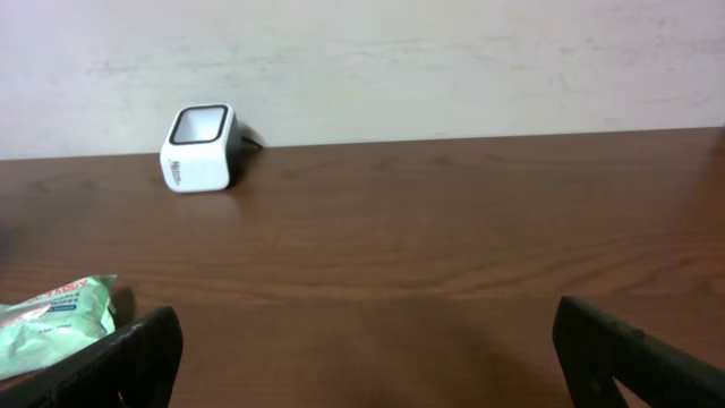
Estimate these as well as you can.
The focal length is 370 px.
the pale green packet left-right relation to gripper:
left
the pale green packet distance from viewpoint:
10.8 inches
